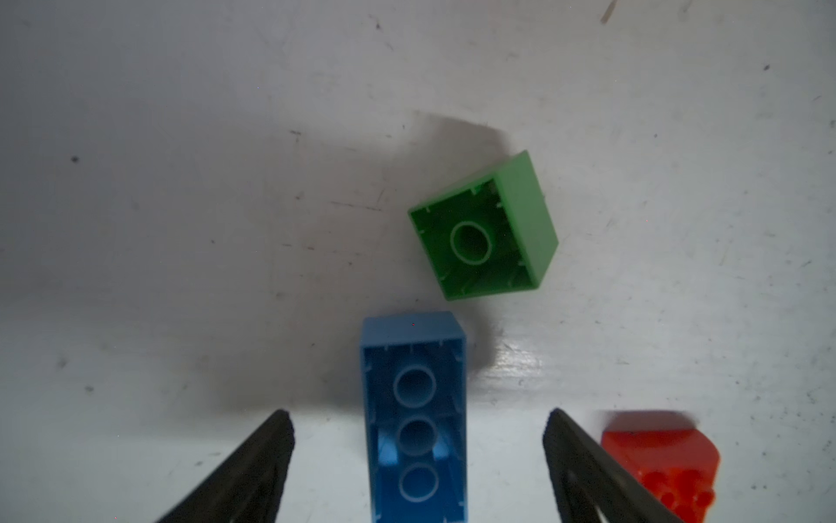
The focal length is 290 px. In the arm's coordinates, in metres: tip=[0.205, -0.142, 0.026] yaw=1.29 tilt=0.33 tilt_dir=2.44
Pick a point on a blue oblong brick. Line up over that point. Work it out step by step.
Blue oblong brick: pixel (414, 421)
Where the gripper would land: (414, 425)
Error right in the image ≈ 0.000 m
Error up in the image ≈ 0.000 m
Image right, in the arm's axes = (cos(yaw), sin(yaw)) = (cos(1.29), sin(1.29)) = (0.277, 0.961)
Image up, in the arm's axes = (-sin(yaw), cos(yaw)) = (-0.961, 0.277)
Move = error right × image right + error up × image up = 0.000 × (0.277, 0.961) + 0.000 × (-0.961, 0.277) = (0.000, 0.000) m
Goal = tip + move = (0.205, -0.142) + (0.000, 0.000) = (0.205, -0.142) m
Length of the move = √(0.000² + 0.000²) = 0.000 m
Lined up before the move (within 0.02 m)? 0.000 < 0.02, so yes
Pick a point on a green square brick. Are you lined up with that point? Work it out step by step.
Green square brick: pixel (484, 232)
Where the gripper would land: (414, 425)
Error right in the image ≈ 0.020 m
Error up in the image ≈ 0.058 m
Image right, in the arm's axes = (cos(yaw), sin(yaw)) = (cos(1.29), sin(1.29)) = (0.277, 0.961)
Image up, in the arm's axes = (-sin(yaw), cos(yaw)) = (-0.961, 0.277)
Move = error right × image right + error up × image up = 0.020 × (0.277, 0.961) + 0.058 × (-0.961, 0.277) = (-0.050, 0.035) m
Goal = tip + move = (0.205, -0.142) + (-0.050, 0.035) = (0.155, -0.107) m
Length of the move = √((-0.050)² + 0.035²) = 0.061 m
Lined up (within 0.02 m)? 0.061 ≥ 0.02, so no
